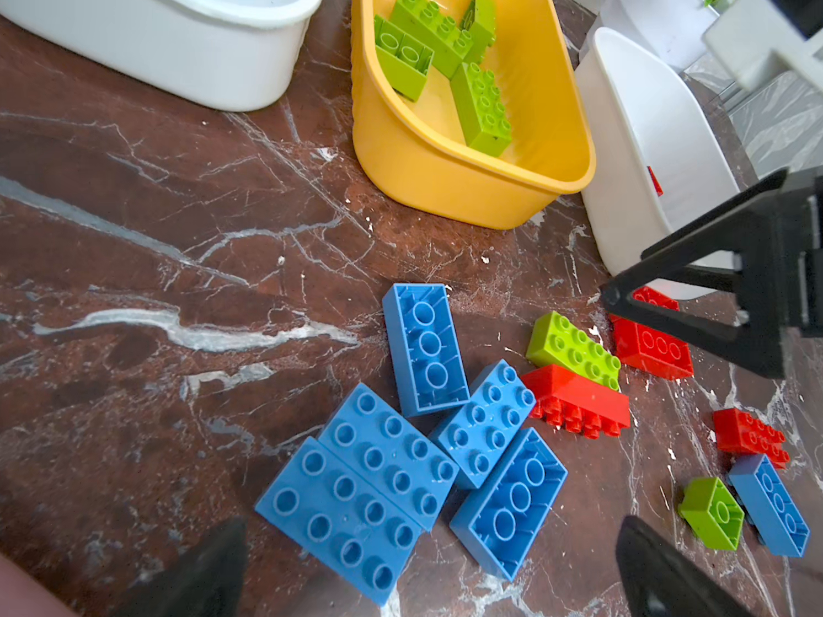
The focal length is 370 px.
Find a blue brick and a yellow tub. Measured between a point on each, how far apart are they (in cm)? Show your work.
Blue brick: pixel (496, 524), depth ≈ 18.7 cm
Yellow tub: pixel (419, 160), depth ≈ 20.3 cm
Offset in the image plane ≈ 18.2 cm
Depth offset = 20.3 - 18.7 = 1.6 cm
Total distance = √(offset in the image plane² + depth offset²) = √(18.2² + 1.6²) = 18.3 cm
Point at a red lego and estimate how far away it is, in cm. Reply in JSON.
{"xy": [577, 404], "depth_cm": 21.8}
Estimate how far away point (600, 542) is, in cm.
23.1
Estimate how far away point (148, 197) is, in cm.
17.8
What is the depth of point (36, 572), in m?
0.123
